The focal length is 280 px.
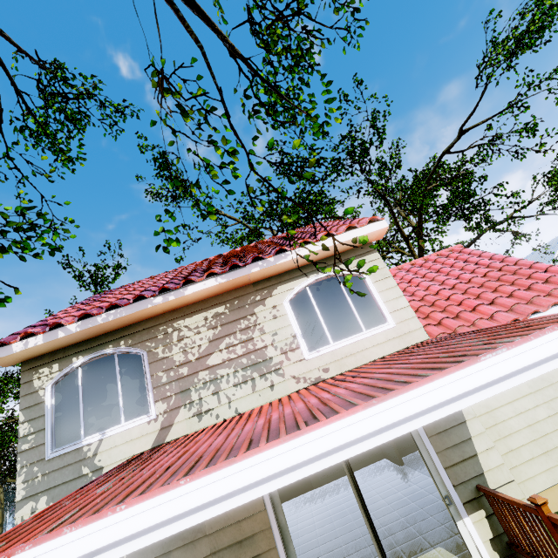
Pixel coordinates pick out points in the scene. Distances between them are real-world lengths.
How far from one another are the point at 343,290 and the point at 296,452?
14.3ft

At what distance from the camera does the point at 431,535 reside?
539 cm

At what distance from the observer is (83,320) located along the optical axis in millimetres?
5586

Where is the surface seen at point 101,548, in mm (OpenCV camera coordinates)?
(-1298, 1974, 2041)

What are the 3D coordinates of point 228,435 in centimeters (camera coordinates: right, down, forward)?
(-61, 191, 341)

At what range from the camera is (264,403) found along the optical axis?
526 cm

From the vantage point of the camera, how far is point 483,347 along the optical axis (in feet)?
8.97

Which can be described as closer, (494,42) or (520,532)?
(520,532)

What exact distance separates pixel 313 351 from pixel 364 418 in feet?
11.2

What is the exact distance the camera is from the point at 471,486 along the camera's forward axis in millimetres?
4598

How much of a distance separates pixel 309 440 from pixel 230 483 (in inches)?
26.3

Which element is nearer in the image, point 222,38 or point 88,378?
point 222,38

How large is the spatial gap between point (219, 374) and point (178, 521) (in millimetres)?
3433

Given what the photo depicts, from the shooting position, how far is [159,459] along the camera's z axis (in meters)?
3.49

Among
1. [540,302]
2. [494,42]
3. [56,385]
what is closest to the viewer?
[56,385]

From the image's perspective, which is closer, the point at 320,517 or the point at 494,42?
the point at 320,517

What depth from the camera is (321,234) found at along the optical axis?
20.7 feet

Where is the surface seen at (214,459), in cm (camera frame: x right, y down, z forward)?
(-56, 158, 244)

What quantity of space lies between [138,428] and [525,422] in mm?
7844

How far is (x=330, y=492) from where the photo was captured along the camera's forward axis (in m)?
10.0

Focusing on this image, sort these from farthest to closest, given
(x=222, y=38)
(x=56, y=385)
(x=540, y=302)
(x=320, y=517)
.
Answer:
(x=320, y=517)
(x=540, y=302)
(x=56, y=385)
(x=222, y=38)

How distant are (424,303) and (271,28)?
732cm

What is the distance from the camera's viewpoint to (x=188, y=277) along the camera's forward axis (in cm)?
589
